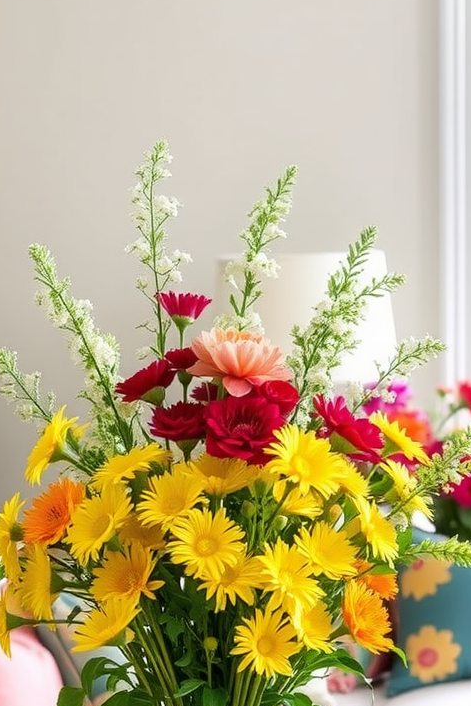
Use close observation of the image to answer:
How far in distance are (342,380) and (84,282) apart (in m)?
1.35

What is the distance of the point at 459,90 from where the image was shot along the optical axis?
488 centimetres

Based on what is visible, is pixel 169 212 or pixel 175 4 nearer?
pixel 169 212

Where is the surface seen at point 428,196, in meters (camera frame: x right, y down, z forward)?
(0.52, -0.42, 4.95)

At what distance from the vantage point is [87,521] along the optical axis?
1.55 m

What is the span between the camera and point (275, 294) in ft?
14.2

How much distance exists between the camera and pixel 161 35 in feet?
17.5

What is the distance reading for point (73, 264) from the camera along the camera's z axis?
5.48 m

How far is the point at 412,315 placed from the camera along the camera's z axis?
196 inches

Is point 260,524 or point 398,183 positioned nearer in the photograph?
point 260,524

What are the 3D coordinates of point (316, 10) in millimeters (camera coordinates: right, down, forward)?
(221, -941, 5085)

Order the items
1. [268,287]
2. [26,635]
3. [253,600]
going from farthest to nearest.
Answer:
[268,287] > [26,635] > [253,600]

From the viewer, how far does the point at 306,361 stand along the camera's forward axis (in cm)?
159

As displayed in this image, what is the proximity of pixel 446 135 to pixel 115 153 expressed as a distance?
1057mm

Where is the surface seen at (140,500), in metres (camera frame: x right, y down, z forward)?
(-0.08, 0.13, 1.57)

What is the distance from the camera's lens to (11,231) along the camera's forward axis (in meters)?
5.61

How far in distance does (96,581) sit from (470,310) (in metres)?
3.43

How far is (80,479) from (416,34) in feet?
11.4

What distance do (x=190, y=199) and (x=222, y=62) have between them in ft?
1.30

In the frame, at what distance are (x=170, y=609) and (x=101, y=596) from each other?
0.24 ft

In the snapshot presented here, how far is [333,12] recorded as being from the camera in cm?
507

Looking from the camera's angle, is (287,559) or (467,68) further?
(467,68)

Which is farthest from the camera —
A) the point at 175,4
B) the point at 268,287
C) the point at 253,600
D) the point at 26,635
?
the point at 175,4
